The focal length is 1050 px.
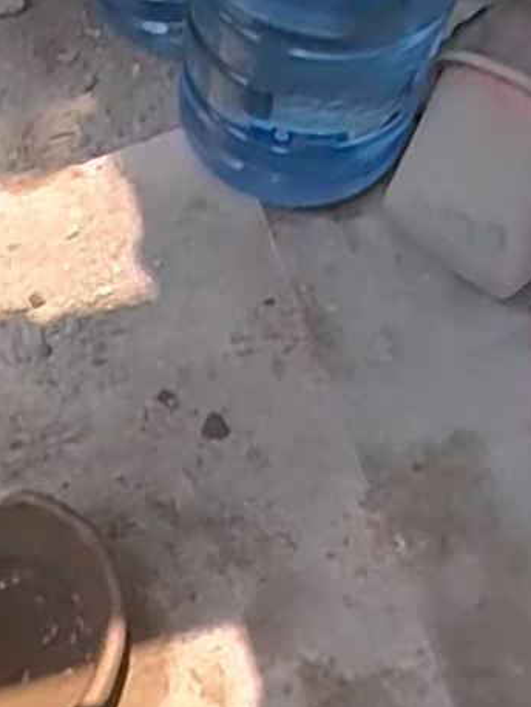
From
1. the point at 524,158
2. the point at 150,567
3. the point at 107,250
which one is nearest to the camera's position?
the point at 524,158

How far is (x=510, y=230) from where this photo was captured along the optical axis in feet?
3.244

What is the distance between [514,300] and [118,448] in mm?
448

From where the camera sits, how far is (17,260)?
1.209 meters

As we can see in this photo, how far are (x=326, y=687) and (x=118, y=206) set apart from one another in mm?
585

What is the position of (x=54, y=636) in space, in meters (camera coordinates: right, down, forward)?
(-0.207, 0.279, 1.029)

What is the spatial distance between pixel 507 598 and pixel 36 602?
461 mm

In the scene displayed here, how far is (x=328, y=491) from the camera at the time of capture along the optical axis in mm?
1108

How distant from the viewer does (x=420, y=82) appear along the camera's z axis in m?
1.075

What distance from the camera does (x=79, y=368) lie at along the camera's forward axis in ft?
3.802

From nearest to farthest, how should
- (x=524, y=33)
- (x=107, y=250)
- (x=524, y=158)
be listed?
(x=524, y=158)
(x=107, y=250)
(x=524, y=33)

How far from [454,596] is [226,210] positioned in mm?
481

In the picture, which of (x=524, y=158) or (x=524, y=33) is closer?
(x=524, y=158)

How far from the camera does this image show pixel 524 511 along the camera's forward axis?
1130mm

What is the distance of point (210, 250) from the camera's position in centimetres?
119.4

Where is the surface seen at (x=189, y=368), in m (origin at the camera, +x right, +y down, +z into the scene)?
(-0.085, 0.016, 1.166)

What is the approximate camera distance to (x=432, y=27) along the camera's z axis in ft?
3.290

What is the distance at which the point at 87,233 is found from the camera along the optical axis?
48.26 inches

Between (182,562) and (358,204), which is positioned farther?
(358,204)

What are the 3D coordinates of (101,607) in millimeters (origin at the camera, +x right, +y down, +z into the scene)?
(-160, 246, 1018)

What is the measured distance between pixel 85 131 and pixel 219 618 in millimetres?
615

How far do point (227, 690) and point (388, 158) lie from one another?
1.898ft

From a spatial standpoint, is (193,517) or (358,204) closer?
(193,517)
